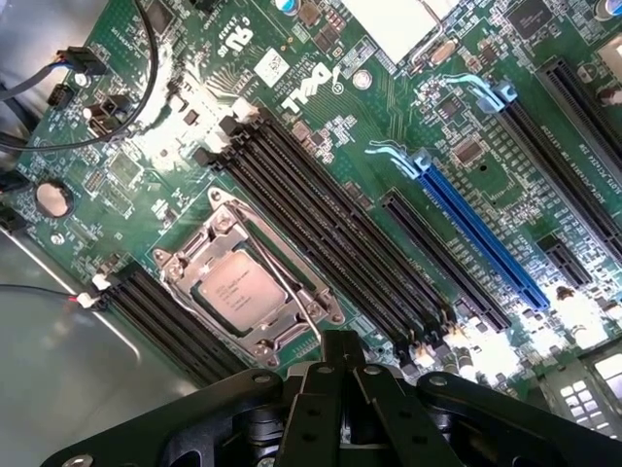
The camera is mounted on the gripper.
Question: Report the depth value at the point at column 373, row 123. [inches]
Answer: 6.9 inches

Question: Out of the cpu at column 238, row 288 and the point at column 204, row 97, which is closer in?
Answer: the point at column 204, row 97

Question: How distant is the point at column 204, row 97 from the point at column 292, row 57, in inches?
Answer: 1.9 inches

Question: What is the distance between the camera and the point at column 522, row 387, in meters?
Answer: 0.213 meters

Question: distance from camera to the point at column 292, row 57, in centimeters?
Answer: 17.2 centimeters

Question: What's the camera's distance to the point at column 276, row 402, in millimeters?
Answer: 103 millimeters

